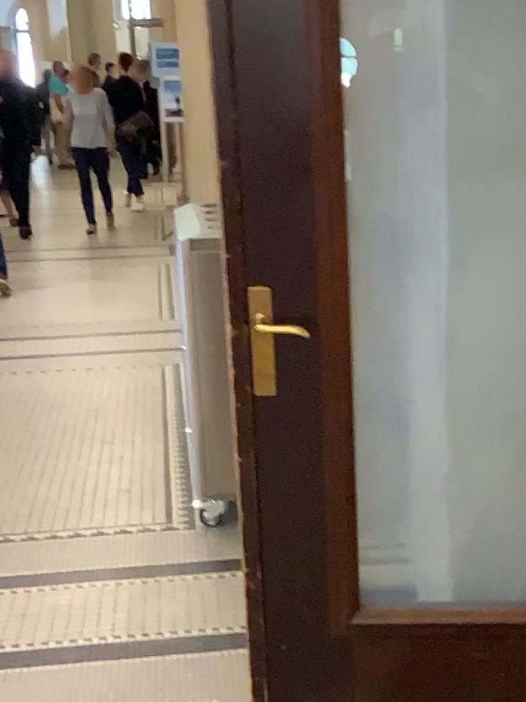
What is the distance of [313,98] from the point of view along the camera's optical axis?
110 inches

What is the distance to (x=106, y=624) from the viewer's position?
12.7 ft

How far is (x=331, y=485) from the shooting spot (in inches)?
116

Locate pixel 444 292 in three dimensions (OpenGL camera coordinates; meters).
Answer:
(0.42, 0.14, -3.08)

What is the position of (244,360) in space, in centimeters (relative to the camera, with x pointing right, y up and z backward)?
(-4, -2, -289)

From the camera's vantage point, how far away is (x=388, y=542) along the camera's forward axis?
373 centimetres

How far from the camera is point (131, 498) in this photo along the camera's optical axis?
4.92 metres

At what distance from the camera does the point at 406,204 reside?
11.6 ft

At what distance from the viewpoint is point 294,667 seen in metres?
3.03

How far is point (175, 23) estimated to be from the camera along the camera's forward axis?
9.40ft

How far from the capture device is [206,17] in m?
2.78
